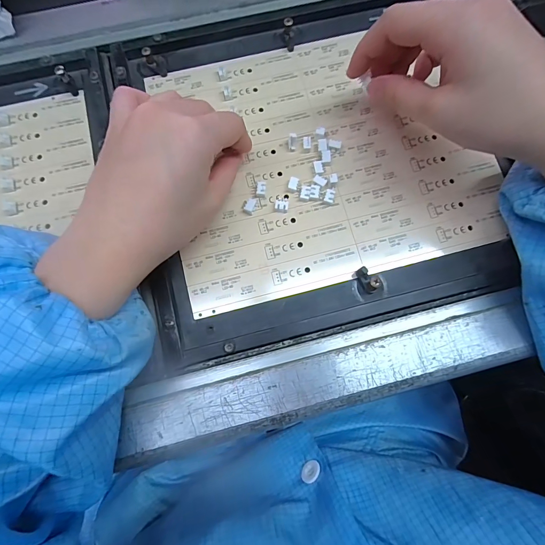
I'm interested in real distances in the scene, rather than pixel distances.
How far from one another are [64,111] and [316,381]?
0.29 m

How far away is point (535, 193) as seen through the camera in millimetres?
212

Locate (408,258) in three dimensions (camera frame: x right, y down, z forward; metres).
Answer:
(0.103, -0.010, 0.253)

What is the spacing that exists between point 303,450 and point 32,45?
0.44 metres

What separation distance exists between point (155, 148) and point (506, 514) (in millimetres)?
303

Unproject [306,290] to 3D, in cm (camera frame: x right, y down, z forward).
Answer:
(2.6, 1.3, 24.8)

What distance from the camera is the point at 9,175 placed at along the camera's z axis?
0.26 metres

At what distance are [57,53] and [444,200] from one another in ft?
1.10

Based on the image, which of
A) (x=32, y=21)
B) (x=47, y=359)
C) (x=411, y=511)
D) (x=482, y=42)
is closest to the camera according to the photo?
(x=47, y=359)

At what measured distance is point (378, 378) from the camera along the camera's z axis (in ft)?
0.74

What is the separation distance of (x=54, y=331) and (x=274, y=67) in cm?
26.2

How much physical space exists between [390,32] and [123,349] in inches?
9.28

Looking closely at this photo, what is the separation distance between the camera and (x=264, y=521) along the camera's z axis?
0.869 ft

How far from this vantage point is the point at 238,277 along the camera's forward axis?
0.25 meters

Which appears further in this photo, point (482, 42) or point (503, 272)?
point (503, 272)

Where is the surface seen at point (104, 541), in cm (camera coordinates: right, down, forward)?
(-18.8, 30.1, 37.5)

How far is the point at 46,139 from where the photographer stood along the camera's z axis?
10.63 inches

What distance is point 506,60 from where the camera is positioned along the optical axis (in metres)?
0.18

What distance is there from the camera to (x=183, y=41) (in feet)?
0.93

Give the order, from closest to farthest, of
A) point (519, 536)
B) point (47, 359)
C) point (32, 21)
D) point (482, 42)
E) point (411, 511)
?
point (47, 359), point (482, 42), point (519, 536), point (411, 511), point (32, 21)

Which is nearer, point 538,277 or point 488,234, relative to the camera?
point 538,277

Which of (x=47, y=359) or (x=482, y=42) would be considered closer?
(x=47, y=359)

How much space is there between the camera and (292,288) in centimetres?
24.8
